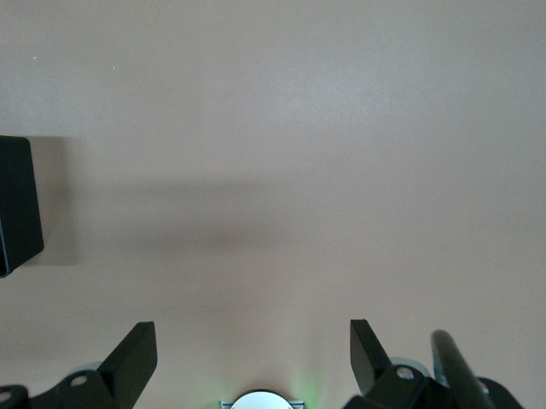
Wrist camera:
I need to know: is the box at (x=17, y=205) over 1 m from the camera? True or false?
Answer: False.
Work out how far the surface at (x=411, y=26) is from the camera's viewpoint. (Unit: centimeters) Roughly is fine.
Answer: 56 cm from the camera.
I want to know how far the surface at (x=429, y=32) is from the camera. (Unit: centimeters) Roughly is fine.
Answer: I'd say 56 cm.
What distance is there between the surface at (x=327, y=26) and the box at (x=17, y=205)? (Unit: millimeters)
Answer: ~613 mm
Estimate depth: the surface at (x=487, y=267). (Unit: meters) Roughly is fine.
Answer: 0.65 m.
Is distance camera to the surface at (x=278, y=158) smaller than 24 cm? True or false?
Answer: False.
